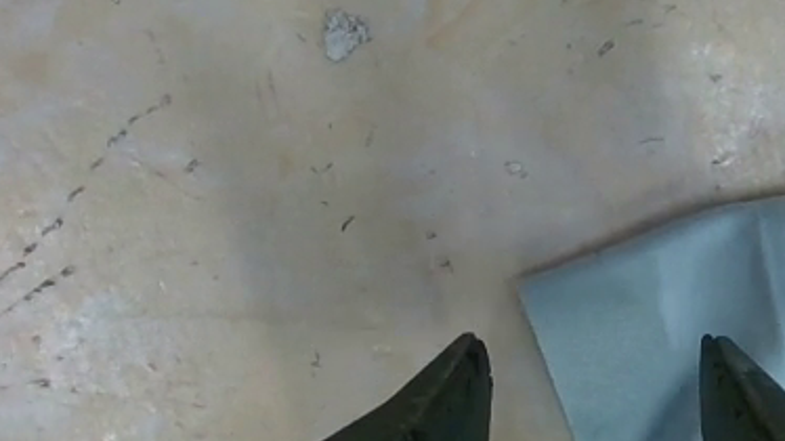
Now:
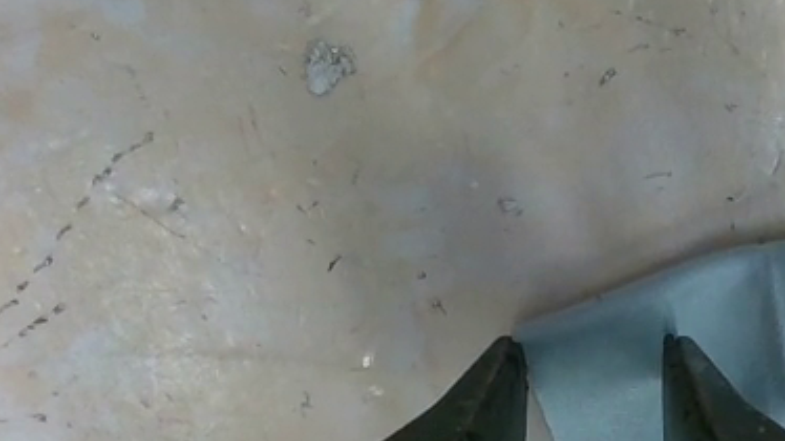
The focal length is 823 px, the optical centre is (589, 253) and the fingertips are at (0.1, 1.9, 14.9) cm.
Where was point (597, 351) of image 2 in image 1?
[595, 305]
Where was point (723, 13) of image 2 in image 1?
out of view
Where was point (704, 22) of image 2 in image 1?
[692, 0]
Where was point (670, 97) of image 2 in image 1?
[662, 68]
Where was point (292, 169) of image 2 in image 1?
[307, 132]
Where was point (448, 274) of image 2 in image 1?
[455, 233]
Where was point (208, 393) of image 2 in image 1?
[218, 355]
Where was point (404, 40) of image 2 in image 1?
[417, 11]
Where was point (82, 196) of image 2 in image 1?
[97, 157]
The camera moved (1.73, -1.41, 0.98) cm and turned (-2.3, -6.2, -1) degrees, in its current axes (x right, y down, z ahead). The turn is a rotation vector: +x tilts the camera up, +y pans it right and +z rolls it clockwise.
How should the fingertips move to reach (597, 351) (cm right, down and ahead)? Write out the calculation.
Same point in image 1: (595, 305)
Lens distortion: small
Corrected for the turn = (595, 305) rotated by (2.3, 6.2, 1) degrees = (684, 273)
Parallax in x = 684 − 597 = 87 px
Pixels from centre = 684 − 589 = 95 px
Depth = (focal length × move right − pixels from centre × move ahead) ÷ parallax = (823 × 1.73 − 95 × 0.98) ÷ 87 = (1423.79 − 93.1) ÷ 87 = 1330.69 ÷ 87 = 15.3 cm
Right of the camera = (x − centre x) × depth ÷ focal length = (597 − 589) × 15.3 ÷ 823 = 0.1 cm
Down from the camera = (y − centre y) × depth ÷ focal length = (351 − 253) × 15.3 ÷ 823 = 1.8 cm
From the fingertips = (right, down, depth) − fingertips = (0.1, 1.8, 15.3) − (0.1, 1.9, 14.9) = (0.0, -0.1, 0.4) cm
Between the fingers? yes
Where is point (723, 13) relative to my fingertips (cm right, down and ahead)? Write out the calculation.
Same point in image 1: out of view, so can't triangulate
Depth ≈ 14.2 cm
Right of the camera = (x − centre x) × depth ÷ focal length = (723 − 589) × 14.2 ÷ 823 = 2.3 cm
Down from the camera = (y − centre y) × depth ÷ focal length = (13 − 253) × 14.2 ÷ 823 = -4.1 cm
From the fingertips = (right, down, depth) − fingertips = (2.3, -4.1, 14.2) − (0.1, 1.9, 14.9) = (2.2, -6.0, -0.7) cm
Between the fingers? no
